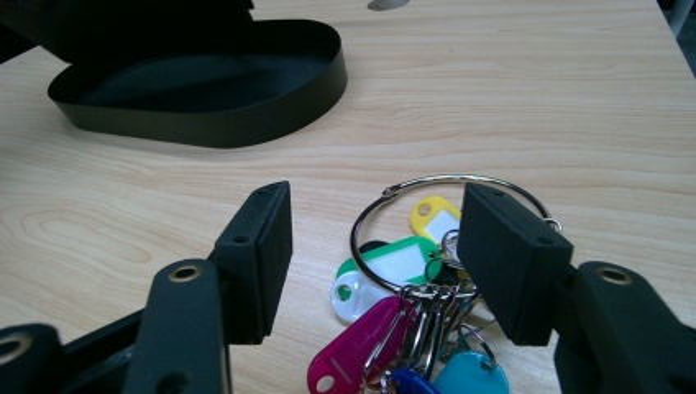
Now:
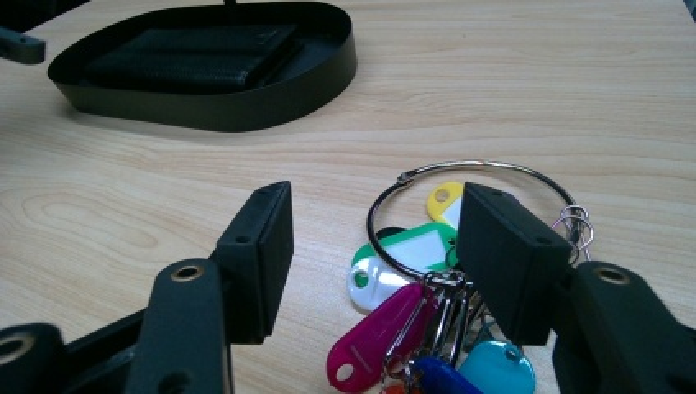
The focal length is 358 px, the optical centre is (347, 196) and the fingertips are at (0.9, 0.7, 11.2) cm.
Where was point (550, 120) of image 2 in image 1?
[532, 134]
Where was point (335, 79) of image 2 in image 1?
[326, 95]
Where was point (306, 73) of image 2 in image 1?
[298, 89]
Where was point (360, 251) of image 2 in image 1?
[344, 265]
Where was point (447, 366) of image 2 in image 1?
[420, 378]
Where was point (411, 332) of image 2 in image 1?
[389, 344]
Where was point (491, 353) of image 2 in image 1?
[467, 364]
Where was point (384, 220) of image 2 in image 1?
[368, 234]
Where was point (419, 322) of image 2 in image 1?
[397, 334]
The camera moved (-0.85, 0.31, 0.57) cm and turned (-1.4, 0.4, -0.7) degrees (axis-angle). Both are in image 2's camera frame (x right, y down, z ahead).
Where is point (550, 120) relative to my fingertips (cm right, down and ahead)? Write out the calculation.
Same point in image 1: (532, 134)
Lens distortion: small
Corrected for the turn = (532, 134) rotated by (1.4, -0.4, 0.7) degrees = (530, 127)
Parallax in x = 530 - 550 = -20 px
Pixels from centre = 530 - 347 = 183 px
Depth = (focal length × move right - pixels from centre × move ahead) / parallax = (358 × (-0.85) - 183 × 0.57) / (-20) = (-304.3 - 104.31) / (-20) = -408.61 / (-20) = 20.4 cm
Right of the camera = (x - centre x) × depth / focal length = (550 - 347) × 20.4 / 358 = 11.6 cm
Down from the camera = (y - centre y) × depth / focal length = (120 - 196) × 20.4 / 358 = -4.3 cm
From the fingertips = (right, down, depth) - fingertips = (11.6, -4.3, 20.4) - (0.9, 0.7, 11.2) = (10.7, -5.0, 9.2) cm
Is that point where the fingertips would close? no
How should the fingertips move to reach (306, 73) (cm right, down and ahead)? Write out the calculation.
Same point in image 1: (298, 89)
Lens distortion: small, but there's too little parallax to triangulate reliably
Estimated depth ≈ 23.2 cm
Right of the camera = (x - centre x) × depth / focal length = (306 - 347) × 23.2 / 358 = -2.7 cm
Down from the camera = (y - centre y) × depth / focal length = (73 - 196) × 23.2 / 358 = -8.0 cm
From the fingertips = (right, down, depth) - fingertips = (-2.7, -8.0, 23.2) - (0.9, 0.7, 11.2) = (-3.6, -8.7, 12.0) cm
Is that point where the fingertips would close? no
